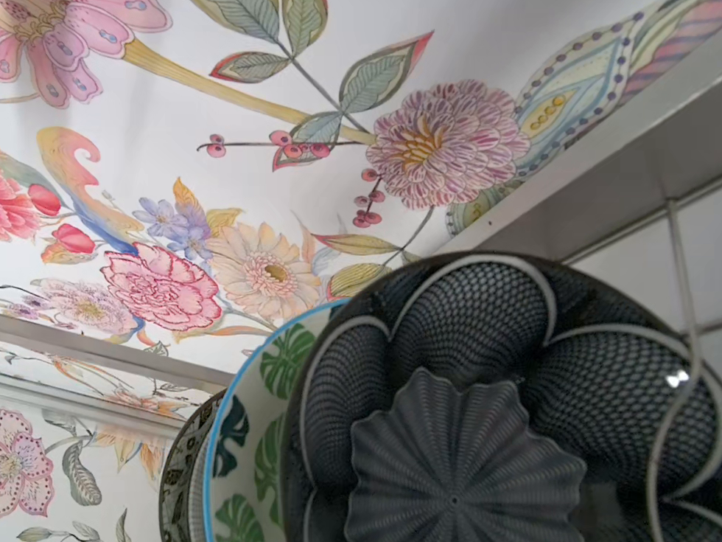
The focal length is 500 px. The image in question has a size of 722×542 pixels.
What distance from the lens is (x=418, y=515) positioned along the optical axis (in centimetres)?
14.3

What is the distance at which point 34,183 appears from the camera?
1.174 feet

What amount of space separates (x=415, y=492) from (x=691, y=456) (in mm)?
67

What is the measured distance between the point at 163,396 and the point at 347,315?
727mm

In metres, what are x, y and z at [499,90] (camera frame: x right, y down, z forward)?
(0.068, -0.088, 0.291)

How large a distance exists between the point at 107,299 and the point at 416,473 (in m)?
0.465

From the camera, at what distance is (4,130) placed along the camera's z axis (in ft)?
1.027

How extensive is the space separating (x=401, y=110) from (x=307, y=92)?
55 mm

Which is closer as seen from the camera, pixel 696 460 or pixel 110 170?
pixel 696 460

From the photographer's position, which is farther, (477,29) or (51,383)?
(51,383)

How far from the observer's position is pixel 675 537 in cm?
13.6

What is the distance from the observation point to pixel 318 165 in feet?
1.109

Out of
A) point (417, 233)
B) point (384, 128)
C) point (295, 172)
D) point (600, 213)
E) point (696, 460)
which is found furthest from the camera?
point (417, 233)

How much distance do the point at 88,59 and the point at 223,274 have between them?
21.5 centimetres

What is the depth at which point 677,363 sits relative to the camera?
0.146 metres

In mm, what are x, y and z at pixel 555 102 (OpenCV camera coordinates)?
(95, -80, 292)

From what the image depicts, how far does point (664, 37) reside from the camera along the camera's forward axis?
262 mm

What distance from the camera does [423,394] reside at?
154 millimetres

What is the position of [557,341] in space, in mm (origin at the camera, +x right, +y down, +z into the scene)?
(55, 20, 160)

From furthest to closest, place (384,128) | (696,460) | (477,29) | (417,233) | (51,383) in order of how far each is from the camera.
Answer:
(51,383), (417,233), (384,128), (477,29), (696,460)

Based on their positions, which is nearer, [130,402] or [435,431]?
[435,431]

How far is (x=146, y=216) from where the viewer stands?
389mm
